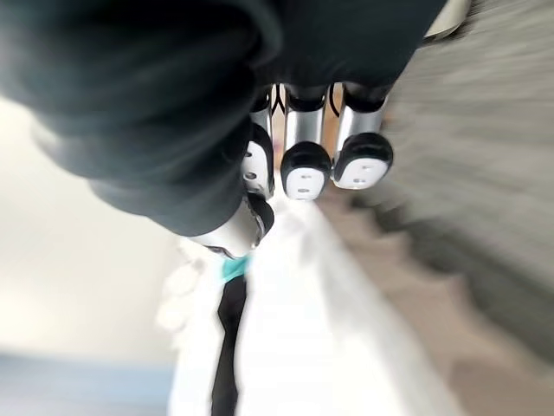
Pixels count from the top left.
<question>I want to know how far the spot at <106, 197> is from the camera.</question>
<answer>0.08 meters.</answer>
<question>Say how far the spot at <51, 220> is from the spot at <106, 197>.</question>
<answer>1.54 meters.</answer>
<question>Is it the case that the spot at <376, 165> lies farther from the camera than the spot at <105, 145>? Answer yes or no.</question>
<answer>Yes.</answer>
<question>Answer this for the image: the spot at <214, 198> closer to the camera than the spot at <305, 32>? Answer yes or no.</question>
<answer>No.</answer>
